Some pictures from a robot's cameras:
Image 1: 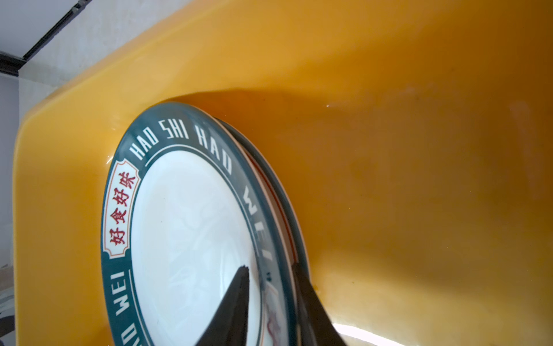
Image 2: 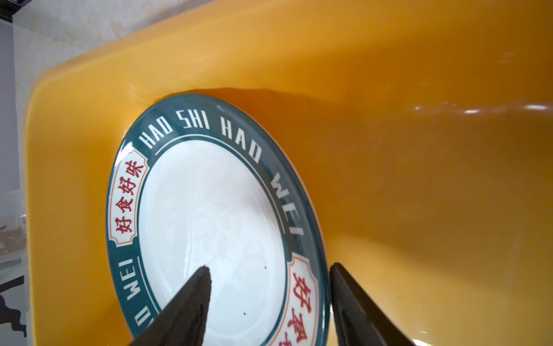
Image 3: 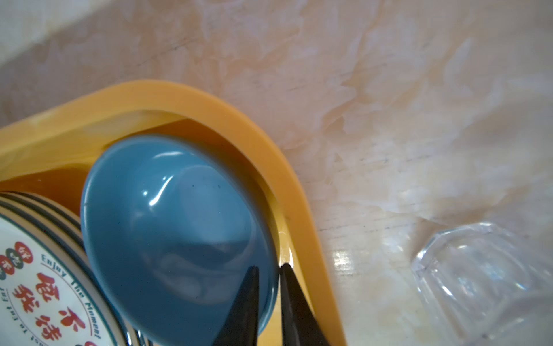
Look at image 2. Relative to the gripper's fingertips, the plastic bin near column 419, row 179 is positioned 7.7 cm right, 3.7 cm up and 2.1 cm forward.
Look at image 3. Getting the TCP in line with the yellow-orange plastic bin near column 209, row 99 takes 1.5 cm left and 7.8 cm up.
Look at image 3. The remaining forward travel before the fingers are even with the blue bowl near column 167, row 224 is 4.5 cm.
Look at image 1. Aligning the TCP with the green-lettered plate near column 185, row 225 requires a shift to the left.
